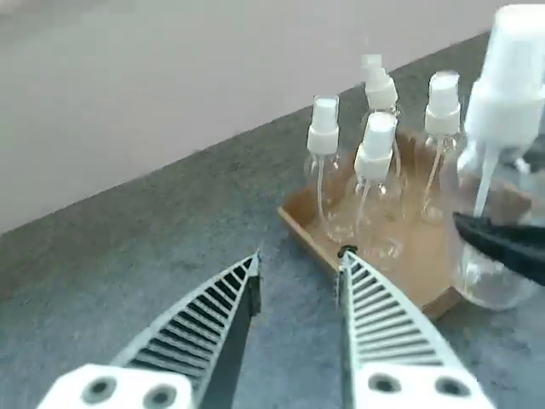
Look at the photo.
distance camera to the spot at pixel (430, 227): 337 millimetres
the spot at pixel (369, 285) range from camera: 107 millimetres
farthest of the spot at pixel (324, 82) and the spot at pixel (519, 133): The spot at pixel (324, 82)
